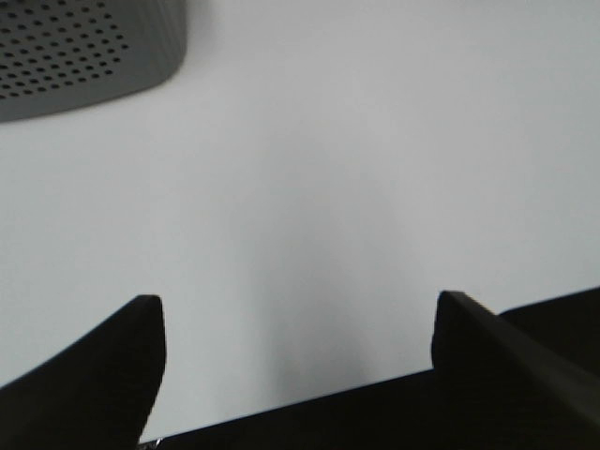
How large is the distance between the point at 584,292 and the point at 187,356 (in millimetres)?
282

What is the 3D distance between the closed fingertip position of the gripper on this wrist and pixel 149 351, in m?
0.037

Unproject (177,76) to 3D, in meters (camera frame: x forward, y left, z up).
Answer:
(0.399, 0.104, 0.110)

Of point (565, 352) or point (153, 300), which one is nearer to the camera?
point (153, 300)

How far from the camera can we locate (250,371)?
0.315 metres

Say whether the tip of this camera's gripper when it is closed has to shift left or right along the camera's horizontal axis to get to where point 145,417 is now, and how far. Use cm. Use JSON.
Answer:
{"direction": "left", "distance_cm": 3.5}

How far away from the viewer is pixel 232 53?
0.406 meters

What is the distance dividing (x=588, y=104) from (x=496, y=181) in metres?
0.109

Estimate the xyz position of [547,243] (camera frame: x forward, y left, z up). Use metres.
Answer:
(0.344, -0.184, -0.029)

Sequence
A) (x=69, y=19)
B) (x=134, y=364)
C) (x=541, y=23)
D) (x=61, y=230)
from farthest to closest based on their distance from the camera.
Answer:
(x=541, y=23) > (x=61, y=230) > (x=69, y=19) > (x=134, y=364)

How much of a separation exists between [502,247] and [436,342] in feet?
0.823

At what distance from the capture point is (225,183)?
365 millimetres

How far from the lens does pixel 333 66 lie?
15.79 inches

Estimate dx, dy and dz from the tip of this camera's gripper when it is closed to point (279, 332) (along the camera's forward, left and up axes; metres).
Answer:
(0.203, 0.013, -0.058)

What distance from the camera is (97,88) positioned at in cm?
36.8

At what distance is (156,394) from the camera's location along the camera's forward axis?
115mm

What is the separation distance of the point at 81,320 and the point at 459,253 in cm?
27.6

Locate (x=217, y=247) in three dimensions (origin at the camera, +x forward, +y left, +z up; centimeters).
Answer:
(34.7, 6.0, -3.2)

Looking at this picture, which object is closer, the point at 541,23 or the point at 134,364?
the point at 134,364

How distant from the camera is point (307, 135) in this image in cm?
37.9

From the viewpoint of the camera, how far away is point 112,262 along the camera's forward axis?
1.130 feet

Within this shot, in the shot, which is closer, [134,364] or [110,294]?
[134,364]

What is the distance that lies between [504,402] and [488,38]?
390mm

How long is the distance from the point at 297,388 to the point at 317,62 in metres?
0.264

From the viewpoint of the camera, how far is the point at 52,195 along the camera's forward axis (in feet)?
1.194

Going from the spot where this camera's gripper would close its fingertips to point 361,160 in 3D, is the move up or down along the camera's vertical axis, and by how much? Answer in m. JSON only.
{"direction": "up", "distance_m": 0.067}

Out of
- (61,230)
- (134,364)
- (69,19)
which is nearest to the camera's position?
(134,364)
